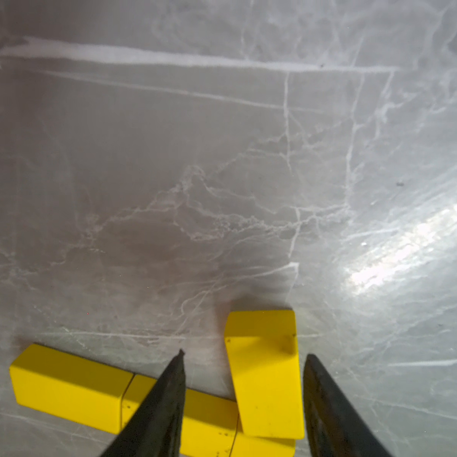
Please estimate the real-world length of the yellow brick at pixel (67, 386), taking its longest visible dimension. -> 6.0 centimetres
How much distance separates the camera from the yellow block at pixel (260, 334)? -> 10.5 centimetres
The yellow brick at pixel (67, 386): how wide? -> 3.4 centimetres
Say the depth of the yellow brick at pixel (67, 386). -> 13.0 centimetres
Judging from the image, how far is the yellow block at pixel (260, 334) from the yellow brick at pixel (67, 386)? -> 10.6 centimetres
